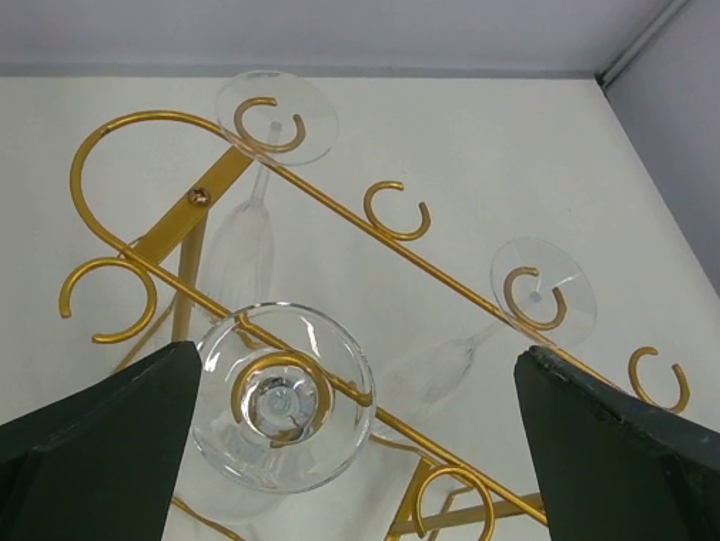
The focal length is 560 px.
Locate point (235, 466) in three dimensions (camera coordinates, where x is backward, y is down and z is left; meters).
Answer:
(-0.196, 0.070, 0.044)

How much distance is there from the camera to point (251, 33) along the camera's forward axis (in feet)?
2.33

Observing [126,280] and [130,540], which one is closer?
[130,540]

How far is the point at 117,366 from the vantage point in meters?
0.51

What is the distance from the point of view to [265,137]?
0.27m

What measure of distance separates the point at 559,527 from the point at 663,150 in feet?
3.22

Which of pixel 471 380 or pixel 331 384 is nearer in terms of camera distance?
pixel 331 384

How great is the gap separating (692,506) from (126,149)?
0.65 meters

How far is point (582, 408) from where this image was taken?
4.12 inches

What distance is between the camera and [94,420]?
92 millimetres

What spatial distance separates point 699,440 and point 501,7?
2.742ft

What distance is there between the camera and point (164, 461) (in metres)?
0.12

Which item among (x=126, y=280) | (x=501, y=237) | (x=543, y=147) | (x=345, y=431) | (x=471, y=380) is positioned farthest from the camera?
(x=543, y=147)

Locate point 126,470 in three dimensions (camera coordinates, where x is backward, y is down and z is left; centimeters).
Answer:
(-10.3, 3.8, 4.4)

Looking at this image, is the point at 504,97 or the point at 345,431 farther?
the point at 504,97

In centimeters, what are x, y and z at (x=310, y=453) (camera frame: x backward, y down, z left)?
(-20.2, 6.7, 1.8)

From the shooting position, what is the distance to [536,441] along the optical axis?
0.13 m

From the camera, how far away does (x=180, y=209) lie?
23.6 cm

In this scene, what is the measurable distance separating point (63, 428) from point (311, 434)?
125 millimetres

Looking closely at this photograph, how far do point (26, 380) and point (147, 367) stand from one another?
44.4cm

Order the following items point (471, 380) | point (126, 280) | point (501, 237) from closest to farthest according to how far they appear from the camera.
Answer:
point (126, 280), point (471, 380), point (501, 237)

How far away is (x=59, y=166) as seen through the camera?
58.8cm

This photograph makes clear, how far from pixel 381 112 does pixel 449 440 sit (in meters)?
0.45
